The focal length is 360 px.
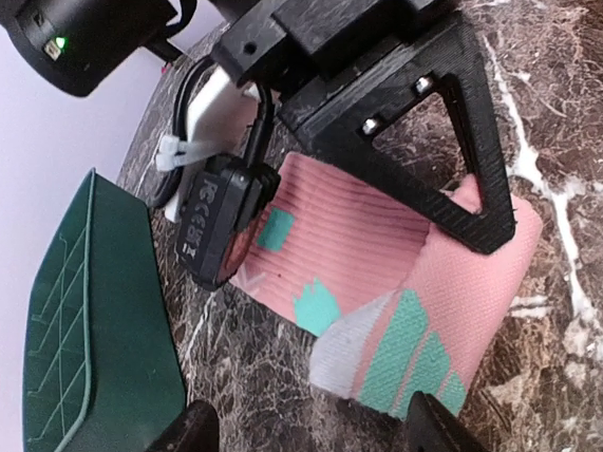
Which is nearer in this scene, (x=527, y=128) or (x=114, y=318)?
(x=527, y=128)

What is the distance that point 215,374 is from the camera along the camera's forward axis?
23.3 centimetres

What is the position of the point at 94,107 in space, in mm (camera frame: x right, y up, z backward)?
(-392, 224, -584)

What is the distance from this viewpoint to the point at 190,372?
0.252 metres

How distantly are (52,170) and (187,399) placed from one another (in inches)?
19.22

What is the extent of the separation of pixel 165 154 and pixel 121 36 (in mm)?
55

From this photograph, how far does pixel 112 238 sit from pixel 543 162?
1.100 feet

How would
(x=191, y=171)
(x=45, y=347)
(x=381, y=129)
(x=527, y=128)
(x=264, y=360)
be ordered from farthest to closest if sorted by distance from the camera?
(x=45, y=347) > (x=264, y=360) > (x=527, y=128) > (x=191, y=171) > (x=381, y=129)

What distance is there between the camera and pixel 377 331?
0.388ft

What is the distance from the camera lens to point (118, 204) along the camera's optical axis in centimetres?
35.8

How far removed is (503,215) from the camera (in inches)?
4.42

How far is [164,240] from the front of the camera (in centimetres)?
35.6

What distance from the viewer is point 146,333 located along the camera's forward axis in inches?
10.03

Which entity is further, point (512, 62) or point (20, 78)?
point (20, 78)

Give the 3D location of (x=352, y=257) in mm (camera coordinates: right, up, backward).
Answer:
(25, -15, -176)

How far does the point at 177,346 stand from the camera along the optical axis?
10.75 inches

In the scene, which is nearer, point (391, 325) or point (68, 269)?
point (391, 325)

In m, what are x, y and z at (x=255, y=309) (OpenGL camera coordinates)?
(-0.030, -0.055, -0.232)

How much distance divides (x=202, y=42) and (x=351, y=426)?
0.630 meters

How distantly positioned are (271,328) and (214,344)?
0.057m

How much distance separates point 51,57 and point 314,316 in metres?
0.167

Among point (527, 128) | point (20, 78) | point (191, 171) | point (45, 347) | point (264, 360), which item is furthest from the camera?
point (20, 78)

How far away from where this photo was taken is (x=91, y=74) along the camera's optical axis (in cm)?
12.2
